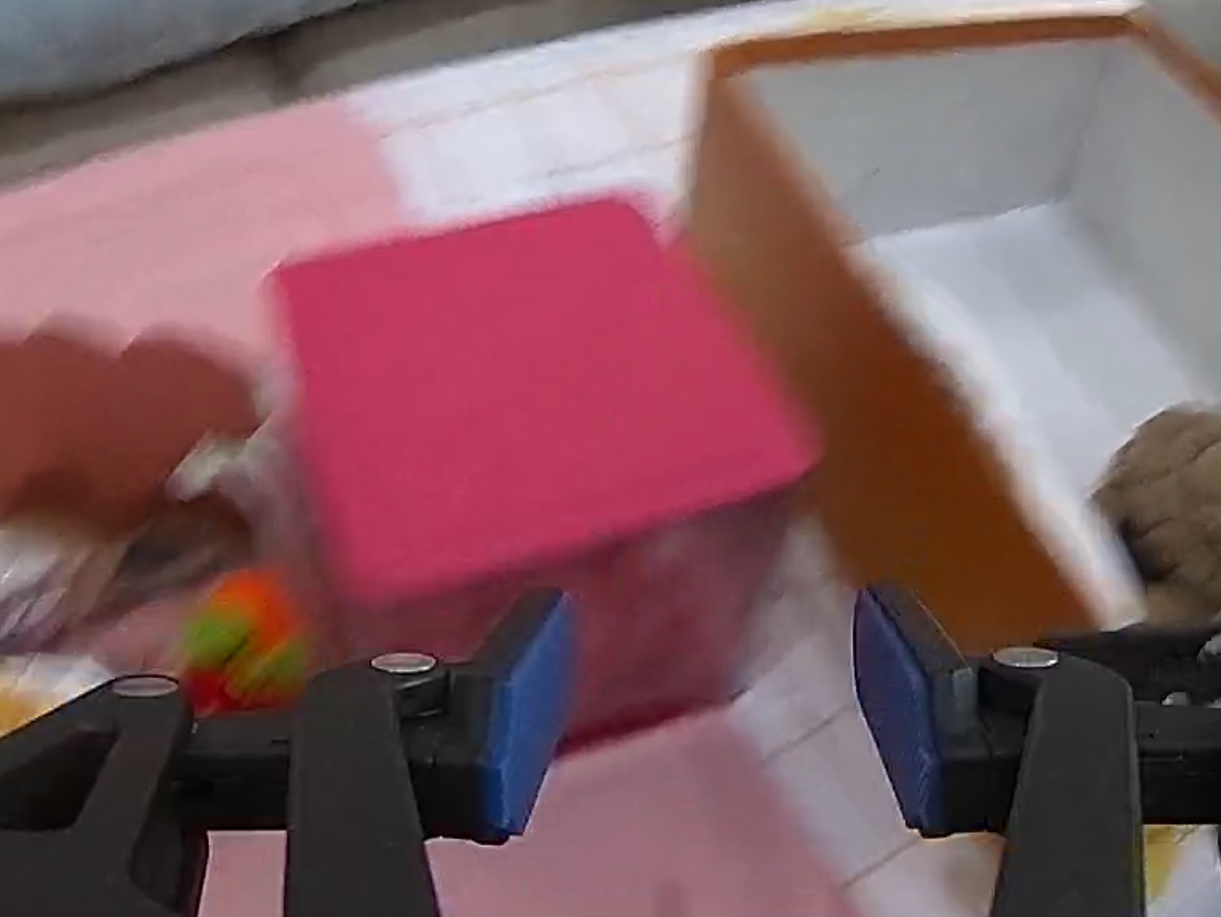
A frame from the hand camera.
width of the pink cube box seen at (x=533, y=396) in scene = 0.125m
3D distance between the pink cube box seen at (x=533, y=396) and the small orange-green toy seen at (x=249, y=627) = 0.114m
